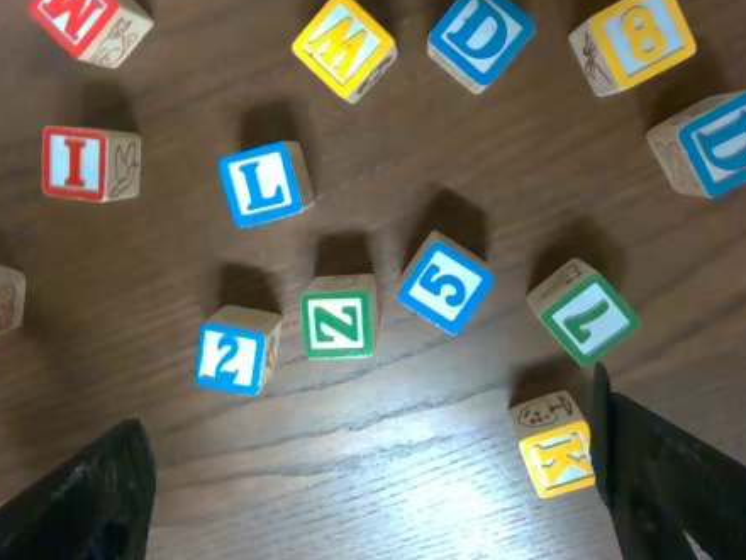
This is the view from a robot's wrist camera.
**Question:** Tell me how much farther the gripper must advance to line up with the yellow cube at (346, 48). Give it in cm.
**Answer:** 16 centimeters

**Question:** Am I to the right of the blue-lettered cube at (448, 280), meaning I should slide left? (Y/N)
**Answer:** N

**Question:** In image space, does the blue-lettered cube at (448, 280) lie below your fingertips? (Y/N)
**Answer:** N

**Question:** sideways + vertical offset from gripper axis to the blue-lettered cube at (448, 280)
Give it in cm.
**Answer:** 4 centimeters to the right; 3 centimeters down

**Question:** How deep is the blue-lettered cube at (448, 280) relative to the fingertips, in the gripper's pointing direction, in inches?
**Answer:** 5 inches

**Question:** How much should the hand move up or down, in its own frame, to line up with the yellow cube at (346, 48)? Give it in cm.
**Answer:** 5 centimeters up

